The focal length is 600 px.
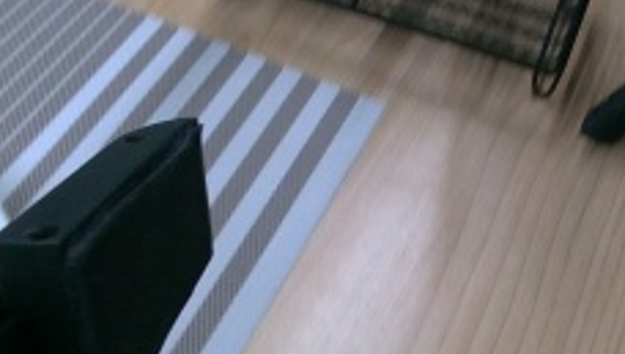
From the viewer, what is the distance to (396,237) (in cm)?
26.1

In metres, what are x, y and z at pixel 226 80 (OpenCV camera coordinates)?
(-0.043, -0.050, 0.320)

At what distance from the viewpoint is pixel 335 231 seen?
0.877 ft

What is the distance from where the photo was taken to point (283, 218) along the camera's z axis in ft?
0.901

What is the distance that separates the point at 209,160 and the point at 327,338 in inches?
4.13

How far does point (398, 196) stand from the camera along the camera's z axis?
0.889ft

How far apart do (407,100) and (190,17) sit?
0.445 ft

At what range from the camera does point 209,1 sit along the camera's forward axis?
13.87 inches

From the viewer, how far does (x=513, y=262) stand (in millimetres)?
247

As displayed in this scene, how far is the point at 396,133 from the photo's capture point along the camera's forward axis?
0.288 metres

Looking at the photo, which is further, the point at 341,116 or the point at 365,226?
the point at 341,116

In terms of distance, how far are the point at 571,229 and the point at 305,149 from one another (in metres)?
0.129

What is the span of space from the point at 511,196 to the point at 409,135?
0.187 ft

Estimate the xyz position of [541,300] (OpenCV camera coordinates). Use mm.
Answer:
(95, 51, 237)

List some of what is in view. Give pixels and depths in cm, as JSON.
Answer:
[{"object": "placemat", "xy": [108, 105], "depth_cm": 32.3}]

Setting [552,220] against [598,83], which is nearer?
[552,220]

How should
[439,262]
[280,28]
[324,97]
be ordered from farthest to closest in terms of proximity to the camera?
[280,28]
[324,97]
[439,262]

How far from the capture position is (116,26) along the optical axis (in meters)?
0.352
